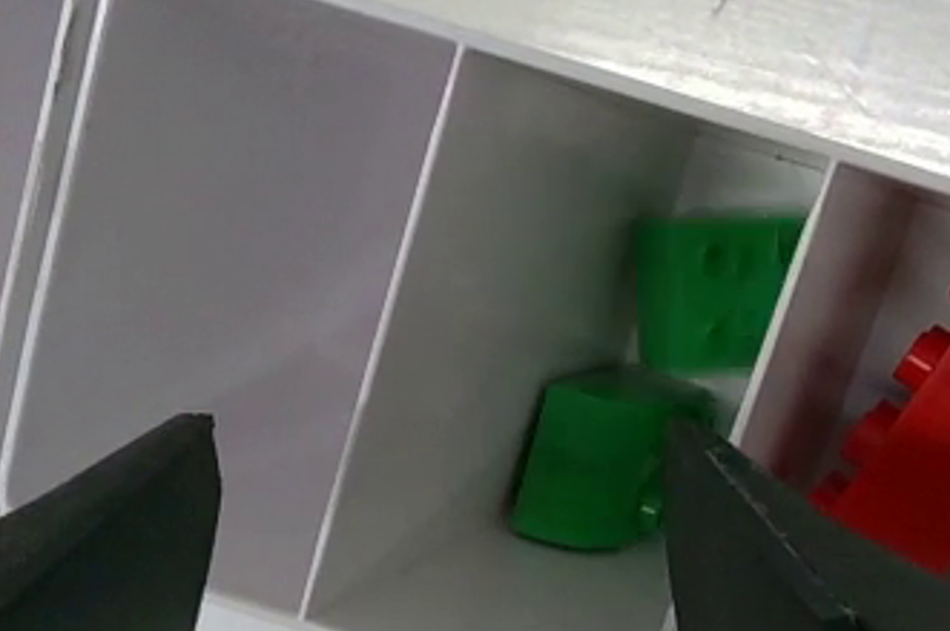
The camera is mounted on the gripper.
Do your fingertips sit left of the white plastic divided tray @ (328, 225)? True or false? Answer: False.
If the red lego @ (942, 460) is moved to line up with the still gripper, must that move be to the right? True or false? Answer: False.
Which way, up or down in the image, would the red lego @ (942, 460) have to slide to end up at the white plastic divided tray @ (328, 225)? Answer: Up.
